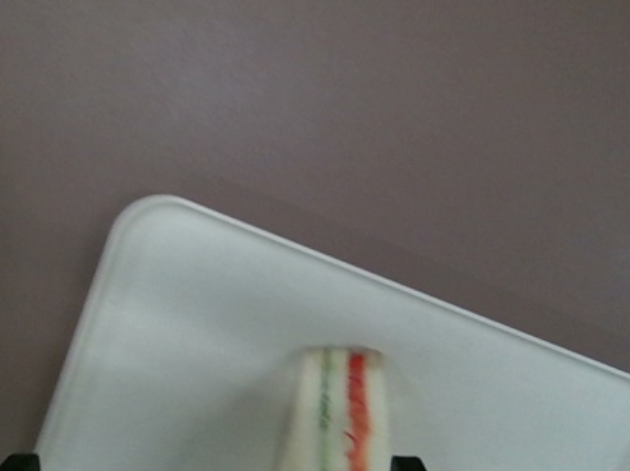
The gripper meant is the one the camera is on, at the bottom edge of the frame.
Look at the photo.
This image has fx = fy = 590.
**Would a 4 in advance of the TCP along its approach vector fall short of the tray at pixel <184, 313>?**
yes

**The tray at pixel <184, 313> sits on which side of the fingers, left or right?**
Relative to the end effector, the tray at pixel <184, 313> falls on the left.

